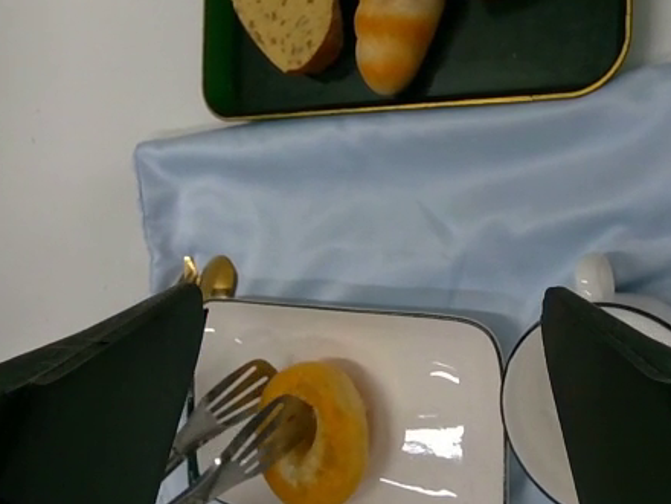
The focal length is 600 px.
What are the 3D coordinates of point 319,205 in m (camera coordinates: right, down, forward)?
(-0.011, -0.033, 0.424)

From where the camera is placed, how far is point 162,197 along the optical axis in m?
0.515

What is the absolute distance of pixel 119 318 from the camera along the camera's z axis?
0.399 ft

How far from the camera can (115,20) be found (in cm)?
56.6

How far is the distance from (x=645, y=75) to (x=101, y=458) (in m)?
0.290

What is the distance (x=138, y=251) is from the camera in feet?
1.833

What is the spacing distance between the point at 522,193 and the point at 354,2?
0.177m

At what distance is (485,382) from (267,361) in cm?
16.9

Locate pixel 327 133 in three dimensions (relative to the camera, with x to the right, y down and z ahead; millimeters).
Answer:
(-5, -81, 408)

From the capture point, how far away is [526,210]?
12.97 inches

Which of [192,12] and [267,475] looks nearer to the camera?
[267,475]

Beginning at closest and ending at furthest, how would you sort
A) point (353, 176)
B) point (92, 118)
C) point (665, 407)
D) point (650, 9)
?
1. point (665, 407)
2. point (650, 9)
3. point (353, 176)
4. point (92, 118)

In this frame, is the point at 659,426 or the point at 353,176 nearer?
the point at 659,426

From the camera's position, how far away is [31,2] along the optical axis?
653 millimetres

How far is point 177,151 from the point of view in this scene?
1.621 feet

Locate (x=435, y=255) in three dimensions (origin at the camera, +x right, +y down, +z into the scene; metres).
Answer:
(0.063, 0.002, 0.372)

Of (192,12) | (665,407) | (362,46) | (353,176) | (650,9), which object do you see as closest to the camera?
(665,407)

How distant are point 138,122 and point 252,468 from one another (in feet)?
1.061

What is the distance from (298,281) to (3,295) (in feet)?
1.426

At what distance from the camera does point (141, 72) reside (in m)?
0.546

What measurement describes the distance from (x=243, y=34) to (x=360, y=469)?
32.8cm

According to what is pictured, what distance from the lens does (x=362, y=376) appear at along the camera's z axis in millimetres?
396

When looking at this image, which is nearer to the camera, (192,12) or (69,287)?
(192,12)
